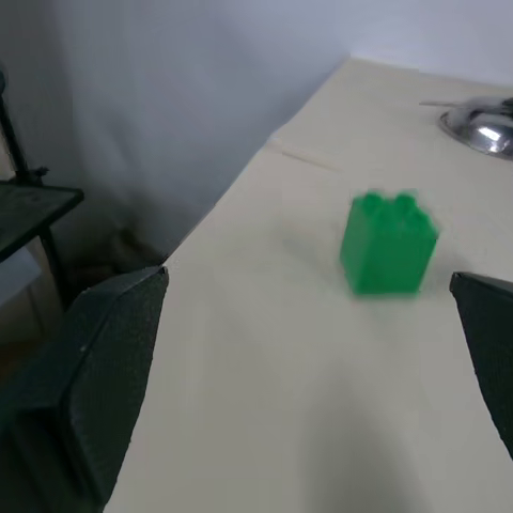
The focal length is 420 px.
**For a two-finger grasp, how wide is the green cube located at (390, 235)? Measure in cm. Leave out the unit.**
5.2

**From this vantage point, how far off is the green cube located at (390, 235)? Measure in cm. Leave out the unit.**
21.3

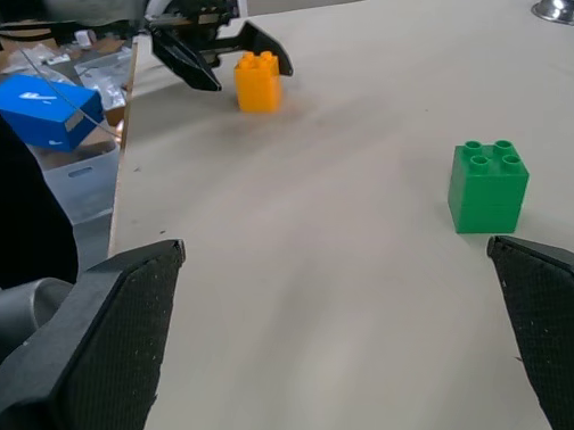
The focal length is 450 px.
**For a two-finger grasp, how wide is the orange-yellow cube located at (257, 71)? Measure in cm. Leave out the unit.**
3.5

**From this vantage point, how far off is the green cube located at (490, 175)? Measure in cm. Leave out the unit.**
22.3

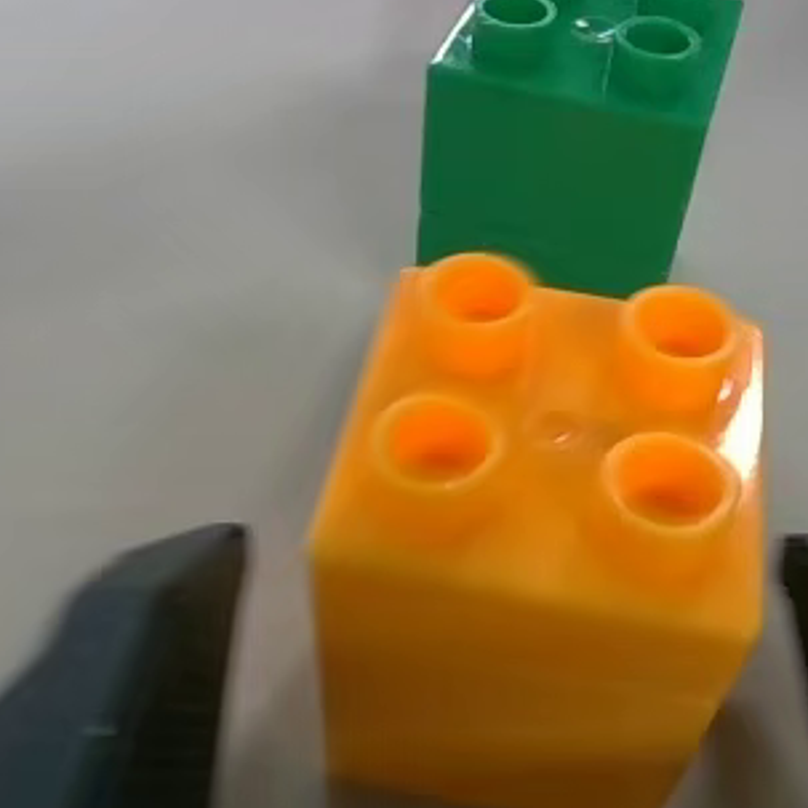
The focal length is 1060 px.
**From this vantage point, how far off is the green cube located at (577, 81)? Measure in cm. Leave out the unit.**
12.1

